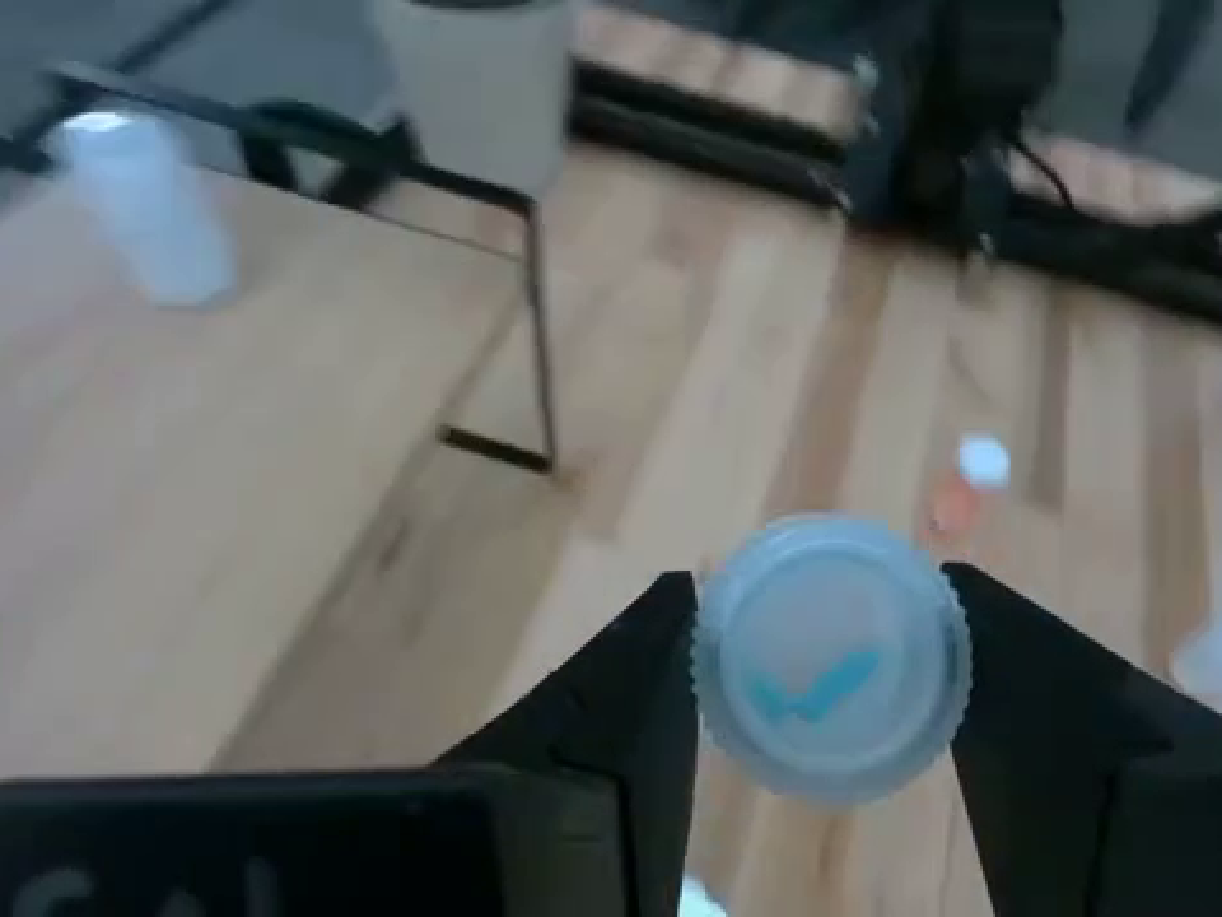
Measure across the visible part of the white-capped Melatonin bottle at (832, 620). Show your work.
Actual size ≈ 3.0 cm
Endpoints: (832, 515), (832, 801)
Size in the image = 801 - 515 = 286 px
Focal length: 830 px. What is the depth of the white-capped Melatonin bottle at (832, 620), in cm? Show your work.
Depth = focal length × actual size / size in the image = 830 × 3.0 / 286 = 8.7 cm
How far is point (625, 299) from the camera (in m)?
0.55
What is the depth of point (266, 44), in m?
1.95
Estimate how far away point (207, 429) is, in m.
0.28
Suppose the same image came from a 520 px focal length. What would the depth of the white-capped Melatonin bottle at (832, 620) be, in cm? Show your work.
Depth = focal length × actual size / size in the image = 520 × 3.0 / 286 = 5.5 cm
